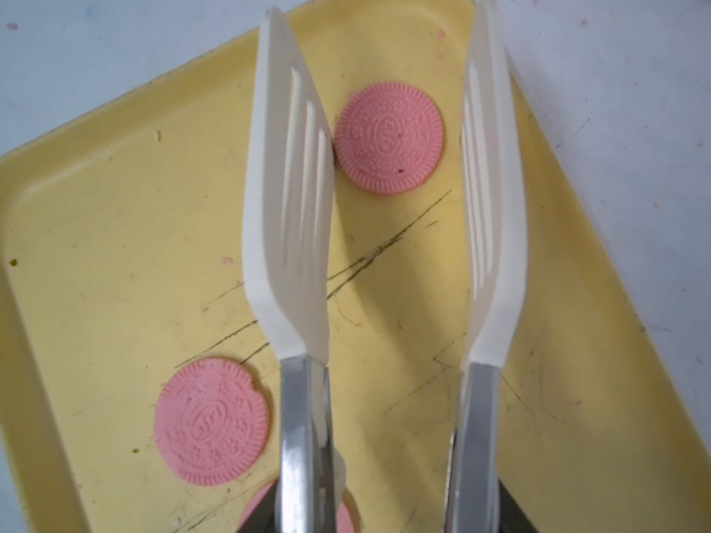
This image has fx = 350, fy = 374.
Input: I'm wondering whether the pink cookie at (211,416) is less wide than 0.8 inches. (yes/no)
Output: No
